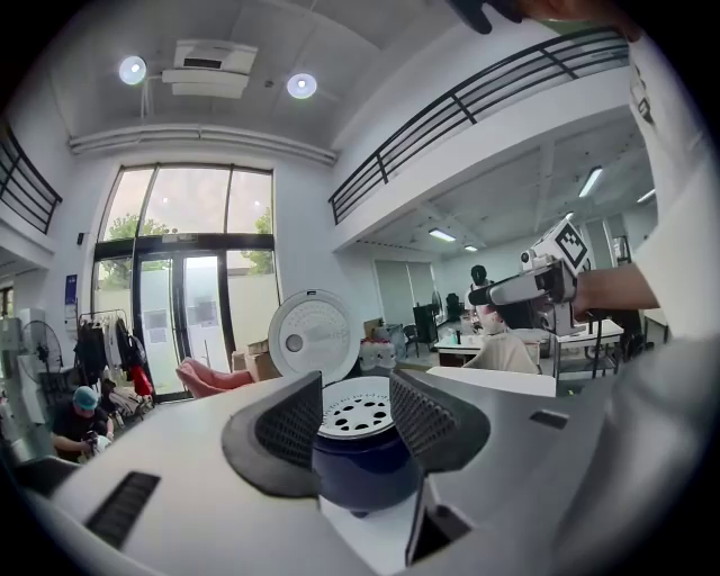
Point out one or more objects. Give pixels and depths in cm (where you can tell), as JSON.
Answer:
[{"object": "tray", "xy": [356, 408], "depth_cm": 33.9}, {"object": "cooker", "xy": [361, 457]}]

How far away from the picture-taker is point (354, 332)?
0.519 metres

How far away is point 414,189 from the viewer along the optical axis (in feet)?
6.488

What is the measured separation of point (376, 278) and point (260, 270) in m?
2.732

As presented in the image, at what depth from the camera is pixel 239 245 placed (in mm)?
2733

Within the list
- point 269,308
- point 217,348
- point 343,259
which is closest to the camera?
point 217,348

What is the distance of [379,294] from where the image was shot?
14.282 ft

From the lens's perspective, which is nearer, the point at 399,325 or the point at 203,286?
the point at 203,286

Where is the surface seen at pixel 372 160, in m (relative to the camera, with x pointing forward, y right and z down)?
(2.739, 0.327, -2.421)

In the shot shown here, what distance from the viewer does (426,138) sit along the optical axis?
188.9 centimetres

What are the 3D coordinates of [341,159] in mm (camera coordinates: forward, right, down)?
(3554, -343, -3175)

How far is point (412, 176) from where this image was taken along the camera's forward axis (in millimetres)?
1959

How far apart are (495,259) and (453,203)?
164.60 inches

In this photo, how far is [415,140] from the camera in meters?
2.006

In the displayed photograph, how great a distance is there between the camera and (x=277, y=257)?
2958mm

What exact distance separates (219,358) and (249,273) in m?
1.566

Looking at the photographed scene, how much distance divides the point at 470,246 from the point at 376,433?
21.188 ft

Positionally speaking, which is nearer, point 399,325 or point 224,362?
point 224,362
